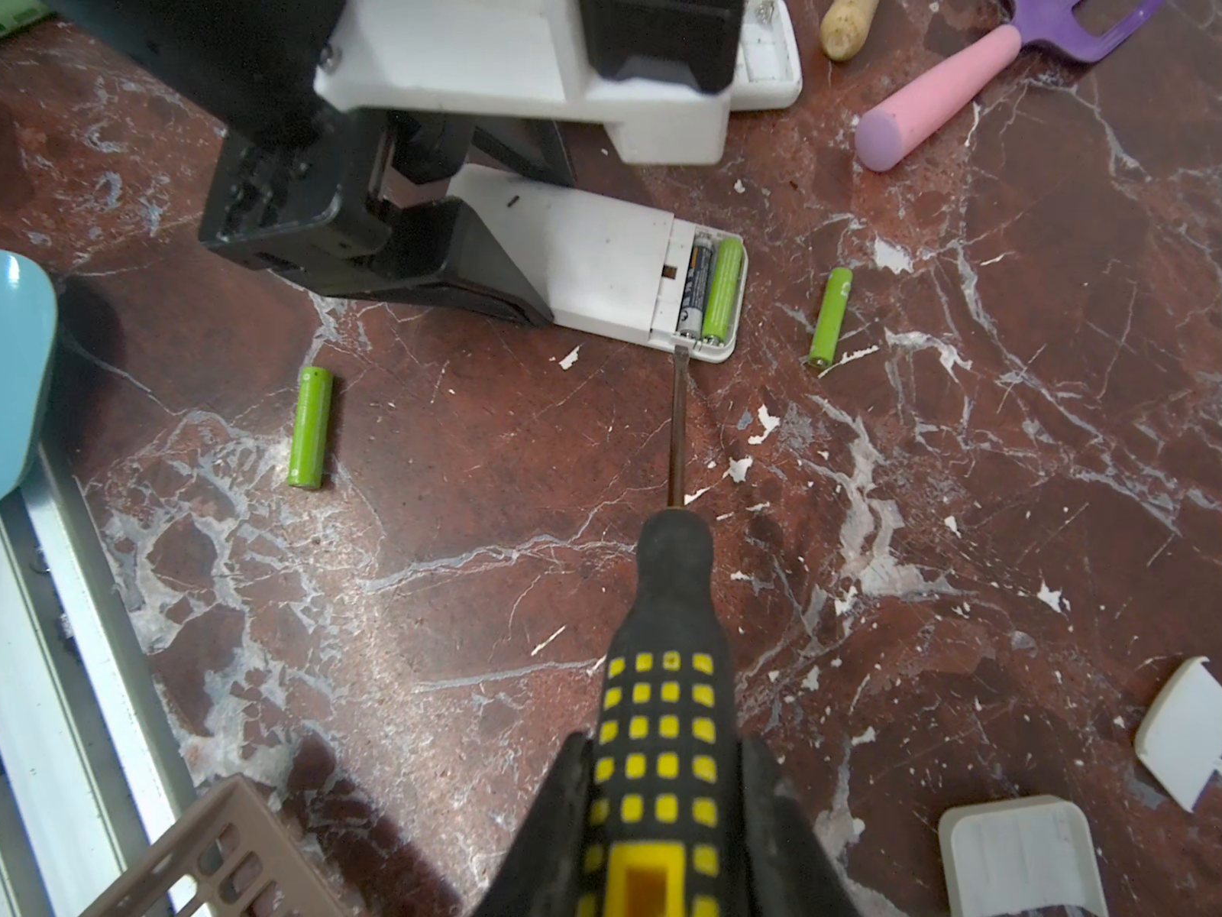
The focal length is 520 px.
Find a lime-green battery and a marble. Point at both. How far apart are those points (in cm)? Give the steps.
Lime-green battery: pixel (312, 412), depth ≈ 19.5 cm
Marble: pixel (1086, 475), depth ≈ 23.3 cm
Gap across the image ≈ 32.5 cm
Depth gap = 23.3 - 19.5 = 3.8 cm
Total distance = √(gap across the image² + depth gap²) = √(32.5² + 3.8²) = 32.7 cm
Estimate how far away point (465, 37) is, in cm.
11.0
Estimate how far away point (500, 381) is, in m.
0.214
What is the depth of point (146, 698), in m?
0.178
